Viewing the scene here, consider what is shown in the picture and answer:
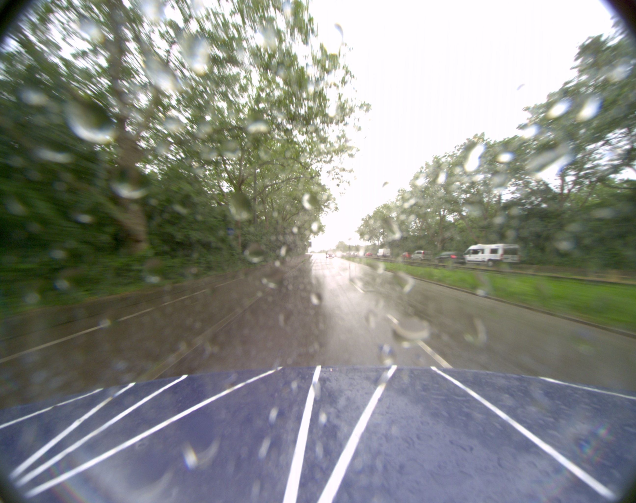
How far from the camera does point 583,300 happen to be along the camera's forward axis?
4.98 meters

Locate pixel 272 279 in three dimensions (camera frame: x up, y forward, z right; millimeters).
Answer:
(-1460, 12812, -2699)

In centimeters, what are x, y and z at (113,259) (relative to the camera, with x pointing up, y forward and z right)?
(-21, 825, -758)

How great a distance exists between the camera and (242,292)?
8.85 m

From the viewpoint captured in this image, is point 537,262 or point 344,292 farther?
point 537,262

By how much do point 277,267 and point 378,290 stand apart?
524 inches

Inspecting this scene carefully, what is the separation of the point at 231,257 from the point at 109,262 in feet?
29.7

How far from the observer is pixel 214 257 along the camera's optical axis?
1399 centimetres

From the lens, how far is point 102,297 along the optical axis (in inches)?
273

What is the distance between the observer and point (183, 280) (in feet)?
34.5

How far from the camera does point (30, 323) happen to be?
4883 mm

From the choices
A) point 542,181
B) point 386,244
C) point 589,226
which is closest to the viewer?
point 589,226

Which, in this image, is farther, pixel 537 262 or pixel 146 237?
pixel 537 262

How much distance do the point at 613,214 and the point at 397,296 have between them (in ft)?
86.4

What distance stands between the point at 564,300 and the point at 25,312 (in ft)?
42.2

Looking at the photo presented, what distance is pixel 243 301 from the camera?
719 centimetres

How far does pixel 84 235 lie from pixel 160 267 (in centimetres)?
247

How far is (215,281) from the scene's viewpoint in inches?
459

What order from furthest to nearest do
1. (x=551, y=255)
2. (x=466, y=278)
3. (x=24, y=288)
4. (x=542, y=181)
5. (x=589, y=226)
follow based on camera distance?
1. (x=542, y=181)
2. (x=551, y=255)
3. (x=589, y=226)
4. (x=466, y=278)
5. (x=24, y=288)

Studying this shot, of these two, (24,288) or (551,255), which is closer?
(24,288)

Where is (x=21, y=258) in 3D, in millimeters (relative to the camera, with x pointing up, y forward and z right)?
(-122, 5552, -7399)

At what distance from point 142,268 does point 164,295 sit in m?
1.58

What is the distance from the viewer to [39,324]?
15.8 ft
